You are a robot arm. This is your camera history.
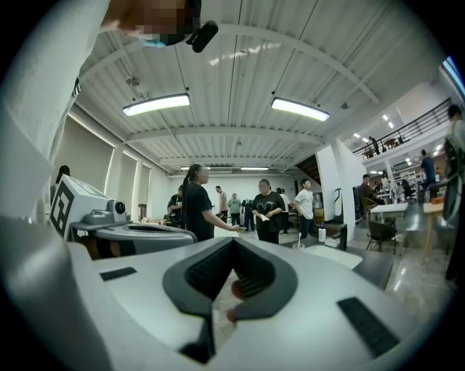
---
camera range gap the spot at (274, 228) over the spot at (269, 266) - 1378 mm
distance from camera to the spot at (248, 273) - 80 mm
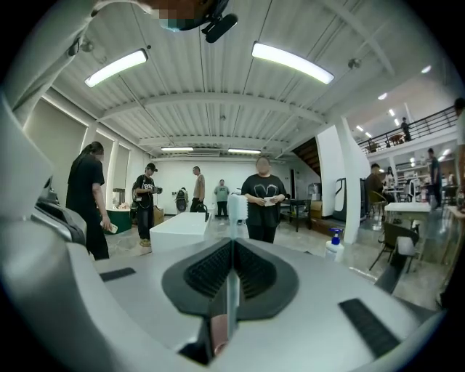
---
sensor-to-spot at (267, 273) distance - 58 mm
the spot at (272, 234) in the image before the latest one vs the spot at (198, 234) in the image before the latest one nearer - the spot at (198, 234) in the image before the latest one
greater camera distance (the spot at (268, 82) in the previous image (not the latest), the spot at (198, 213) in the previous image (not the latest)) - the spot at (268, 82) in the previous image (not the latest)
